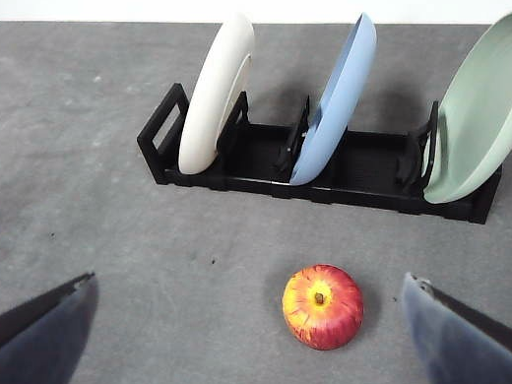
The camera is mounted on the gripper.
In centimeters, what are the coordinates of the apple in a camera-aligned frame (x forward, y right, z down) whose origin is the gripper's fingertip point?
(24.9, 5.3, 6.2)

